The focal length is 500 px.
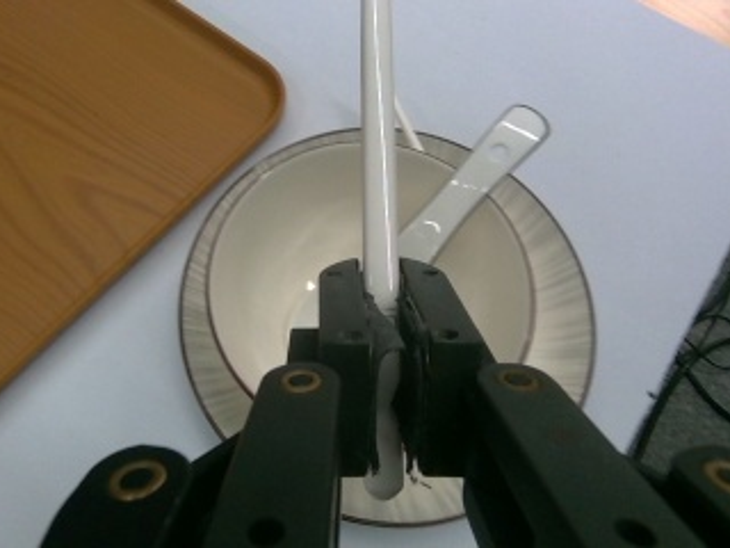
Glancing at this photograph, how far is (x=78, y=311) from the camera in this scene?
0.224 m

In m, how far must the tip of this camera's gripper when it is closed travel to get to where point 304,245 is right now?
0.120

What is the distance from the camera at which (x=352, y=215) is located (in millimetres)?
227

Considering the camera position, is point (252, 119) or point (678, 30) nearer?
point (252, 119)

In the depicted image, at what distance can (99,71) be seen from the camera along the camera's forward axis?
0.919 feet

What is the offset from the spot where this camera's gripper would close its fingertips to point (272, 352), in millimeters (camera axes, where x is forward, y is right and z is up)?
(103, -43, -28)

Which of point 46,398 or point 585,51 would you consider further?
point 585,51

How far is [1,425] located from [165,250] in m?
0.105

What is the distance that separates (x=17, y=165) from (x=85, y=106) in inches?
1.95

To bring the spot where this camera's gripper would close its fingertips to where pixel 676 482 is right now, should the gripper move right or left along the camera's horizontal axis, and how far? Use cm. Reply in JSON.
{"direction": "right", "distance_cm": 3.4}

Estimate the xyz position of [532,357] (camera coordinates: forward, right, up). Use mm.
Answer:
(233, 77, -38)

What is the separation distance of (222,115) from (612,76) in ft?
0.815

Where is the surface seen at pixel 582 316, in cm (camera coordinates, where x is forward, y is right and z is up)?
(22.7, 9.7, -1.9)

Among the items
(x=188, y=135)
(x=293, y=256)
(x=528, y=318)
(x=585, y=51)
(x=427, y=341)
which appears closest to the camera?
(x=427, y=341)

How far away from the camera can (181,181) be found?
258mm

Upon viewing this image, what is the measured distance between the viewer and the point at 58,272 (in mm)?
233

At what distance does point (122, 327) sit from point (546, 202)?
23.3cm

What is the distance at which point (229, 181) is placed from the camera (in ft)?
0.858

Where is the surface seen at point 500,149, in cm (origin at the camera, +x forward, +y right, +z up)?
(18.5, 5.0, 4.6)

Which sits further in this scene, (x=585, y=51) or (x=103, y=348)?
(x=585, y=51)

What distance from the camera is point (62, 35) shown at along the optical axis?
0.945ft

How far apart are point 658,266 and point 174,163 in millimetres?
268

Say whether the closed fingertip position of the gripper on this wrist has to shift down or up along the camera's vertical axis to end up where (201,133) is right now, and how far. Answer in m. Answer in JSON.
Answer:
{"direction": "up", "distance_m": 0.085}

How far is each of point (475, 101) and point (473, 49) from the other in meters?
0.043

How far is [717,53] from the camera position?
13.59 inches

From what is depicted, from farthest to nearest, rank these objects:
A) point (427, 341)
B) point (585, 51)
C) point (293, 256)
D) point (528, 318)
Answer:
point (585, 51) > point (293, 256) > point (528, 318) > point (427, 341)

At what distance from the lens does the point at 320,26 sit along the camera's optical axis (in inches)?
12.47
